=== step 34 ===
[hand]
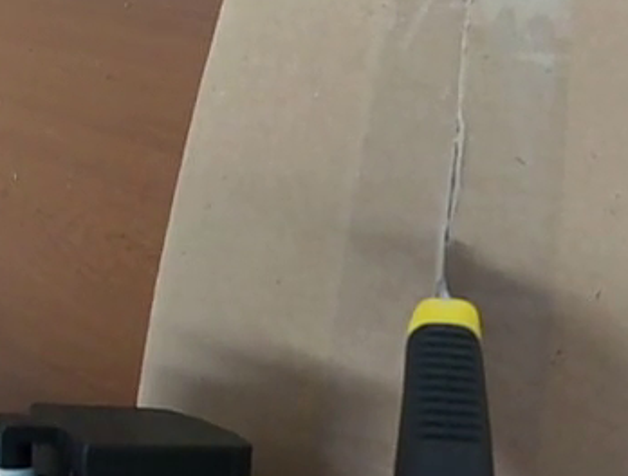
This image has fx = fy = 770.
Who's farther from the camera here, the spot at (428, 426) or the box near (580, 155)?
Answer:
Of the spot at (428, 426) and the box near (580, 155), the more distant from the viewpoint is the box near (580, 155).
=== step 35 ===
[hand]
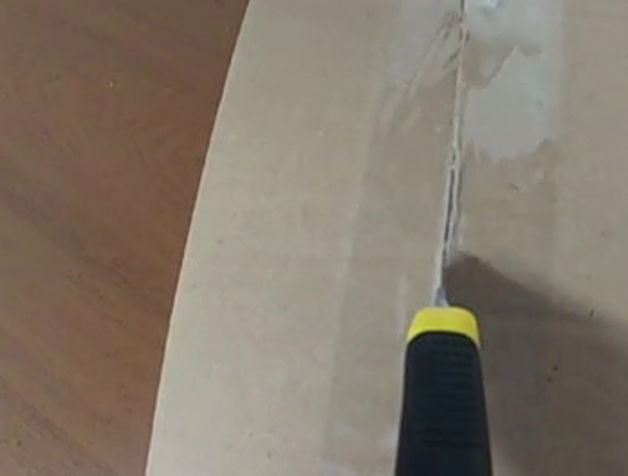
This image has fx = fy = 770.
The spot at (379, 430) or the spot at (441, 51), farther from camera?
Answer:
Checking the spot at (379, 430) against the spot at (441, 51), the farther from the camera turns out to be the spot at (441, 51).
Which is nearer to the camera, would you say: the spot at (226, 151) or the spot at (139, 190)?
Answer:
Looking at the spot at (226, 151) and the spot at (139, 190), what sits nearer the lens is the spot at (226, 151).
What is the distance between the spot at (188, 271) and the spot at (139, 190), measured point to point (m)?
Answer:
The spot at (139, 190) lies at a distance from the spot at (188, 271) of about 0.228 meters.
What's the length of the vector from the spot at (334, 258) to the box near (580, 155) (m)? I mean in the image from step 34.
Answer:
The spot at (334, 258) and the box near (580, 155) are 0.063 meters apart.
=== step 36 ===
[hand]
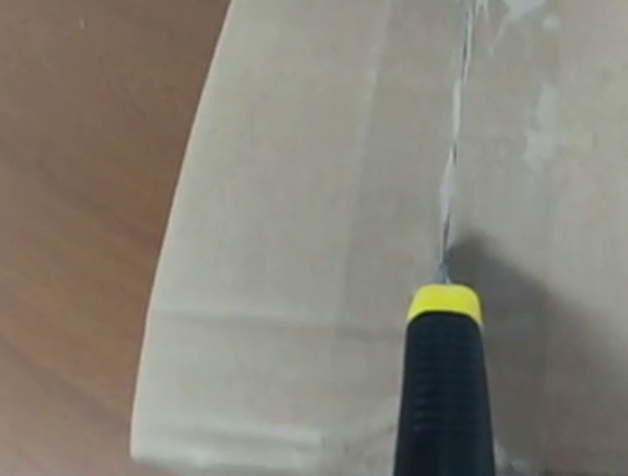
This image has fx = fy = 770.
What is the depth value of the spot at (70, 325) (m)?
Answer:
The spot at (70, 325) sits 0.344 meters from the camera.
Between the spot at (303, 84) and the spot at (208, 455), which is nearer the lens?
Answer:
Looking at the spot at (208, 455) and the spot at (303, 84), the camera sits closer to the spot at (208, 455).
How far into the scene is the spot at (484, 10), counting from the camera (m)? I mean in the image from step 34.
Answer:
The spot at (484, 10) sits 0.191 meters from the camera.
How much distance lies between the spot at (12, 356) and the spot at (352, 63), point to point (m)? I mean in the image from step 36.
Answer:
The Euclidean distance from the spot at (12, 356) to the spot at (352, 63) measures 0.238 meters.
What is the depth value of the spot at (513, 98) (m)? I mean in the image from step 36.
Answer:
The z-distance from the camera to the spot at (513, 98) is 0.181 meters.
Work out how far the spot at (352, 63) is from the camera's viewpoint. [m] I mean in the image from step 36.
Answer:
By my estimate, the spot at (352, 63) is 0.189 meters from the camera.
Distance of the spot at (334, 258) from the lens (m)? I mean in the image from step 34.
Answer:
Relative to the camera, the spot at (334, 258) sits at a depth of 0.174 meters.
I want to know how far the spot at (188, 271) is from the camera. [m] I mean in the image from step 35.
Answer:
Seen from the camera, the spot at (188, 271) lies at a depth of 0.179 meters.
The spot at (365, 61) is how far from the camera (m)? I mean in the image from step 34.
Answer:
The spot at (365, 61) appears at a camera distance of 0.191 meters.
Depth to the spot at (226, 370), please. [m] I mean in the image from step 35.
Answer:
The spot at (226, 370) appears at a camera distance of 0.166 meters.
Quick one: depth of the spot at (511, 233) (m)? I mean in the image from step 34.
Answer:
The spot at (511, 233) sits 0.168 meters from the camera.
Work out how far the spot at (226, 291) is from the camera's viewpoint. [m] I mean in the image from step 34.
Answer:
From where the picture was taken, the spot at (226, 291) is about 0.176 meters away.
